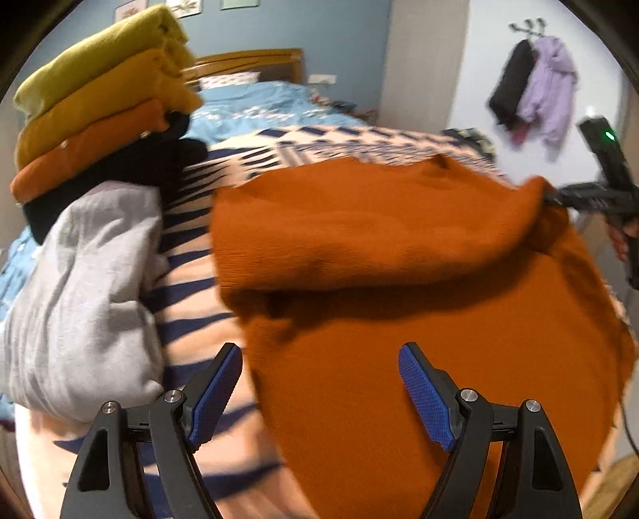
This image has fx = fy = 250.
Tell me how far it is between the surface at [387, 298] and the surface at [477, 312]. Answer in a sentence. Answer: A string stretched from the surface at [387, 298] to the surface at [477, 312] would measure 0.075 metres.
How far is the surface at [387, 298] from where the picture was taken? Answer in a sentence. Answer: From where the picture was taken, the surface at [387, 298] is about 0.160 metres away.
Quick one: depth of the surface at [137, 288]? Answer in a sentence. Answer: From the lens, the surface at [137, 288] is about 0.132 metres away.
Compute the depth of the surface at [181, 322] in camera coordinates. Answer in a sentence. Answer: By my estimate, the surface at [181, 322] is 0.152 metres from the camera.
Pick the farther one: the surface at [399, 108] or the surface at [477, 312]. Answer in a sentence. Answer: Of the surface at [399, 108] and the surface at [477, 312], the more remote from the camera is the surface at [399, 108].
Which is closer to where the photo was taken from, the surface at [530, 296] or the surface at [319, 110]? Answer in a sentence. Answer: Looking at the surface at [530, 296] and the surface at [319, 110], what sits nearer the lens is the surface at [530, 296].
